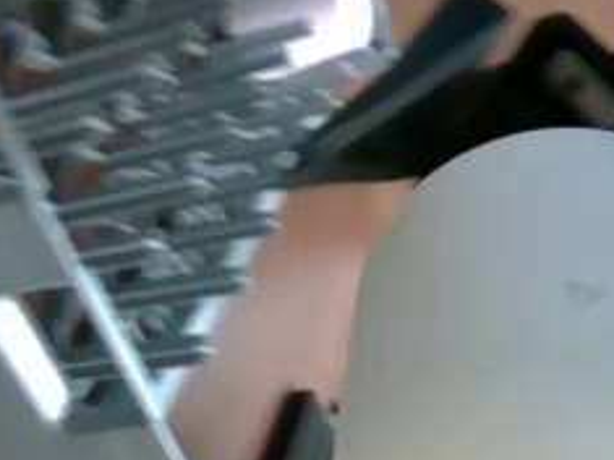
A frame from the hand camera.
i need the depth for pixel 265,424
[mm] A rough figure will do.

606 mm

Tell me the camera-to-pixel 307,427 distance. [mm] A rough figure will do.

629 mm

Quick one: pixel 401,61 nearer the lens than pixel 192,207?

Yes

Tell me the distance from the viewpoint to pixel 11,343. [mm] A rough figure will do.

298 mm

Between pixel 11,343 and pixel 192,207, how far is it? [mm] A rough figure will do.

221 mm

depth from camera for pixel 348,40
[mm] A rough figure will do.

605 mm

